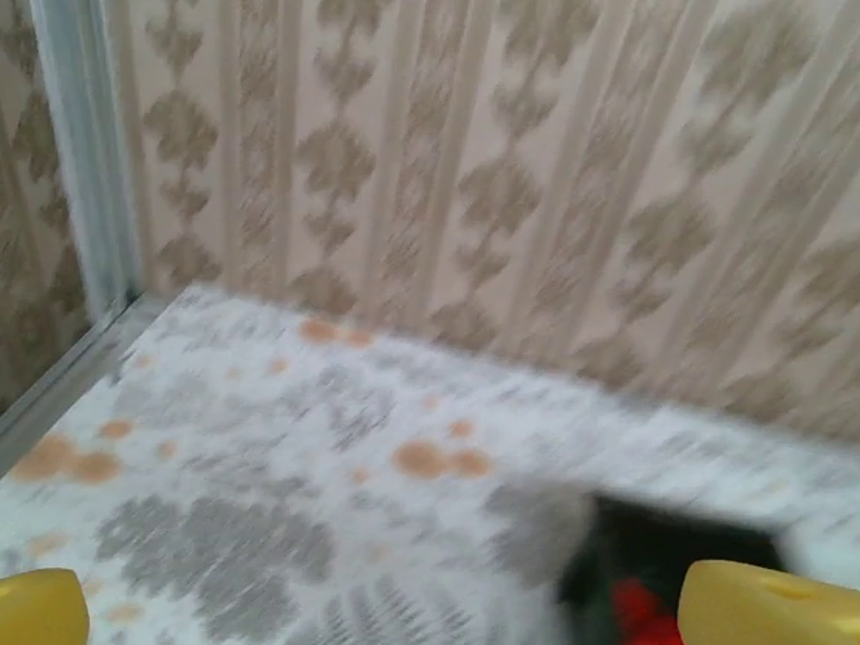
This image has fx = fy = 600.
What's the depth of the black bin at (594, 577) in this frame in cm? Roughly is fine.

34

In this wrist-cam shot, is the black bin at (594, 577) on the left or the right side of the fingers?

right

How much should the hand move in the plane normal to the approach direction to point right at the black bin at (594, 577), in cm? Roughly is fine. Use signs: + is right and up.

[13, -18]

